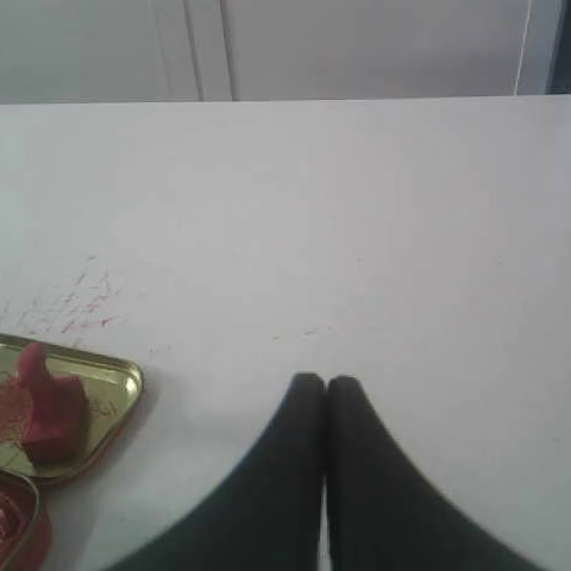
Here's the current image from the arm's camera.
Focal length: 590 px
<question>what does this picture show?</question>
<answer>A gripper's dark jaws over a white table, with a red knobbed object in a gold-coloured metal tray or lid at the left edge.</answer>
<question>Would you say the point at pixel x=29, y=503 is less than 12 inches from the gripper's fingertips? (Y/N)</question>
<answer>Y.</answer>
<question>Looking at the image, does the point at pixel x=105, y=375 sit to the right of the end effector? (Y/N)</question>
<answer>N.</answer>
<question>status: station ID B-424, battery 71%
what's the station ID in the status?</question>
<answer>The station ID is B-424.</answer>
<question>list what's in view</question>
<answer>white table, gold-coloured tray or lid, red knobbed object, part of a red container, dark gripper jaws, grey panels</answer>
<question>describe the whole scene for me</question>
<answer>A mostly bare white tabletop with small reddish marks on it, seen from a gripper camera with dark jaws at the bottom. At the left edge there's a shallow gold-coloured metal tray or lid holding a red object with a knob, and part of a red container below it. Pale grey panels are visible behind the table.</answer>
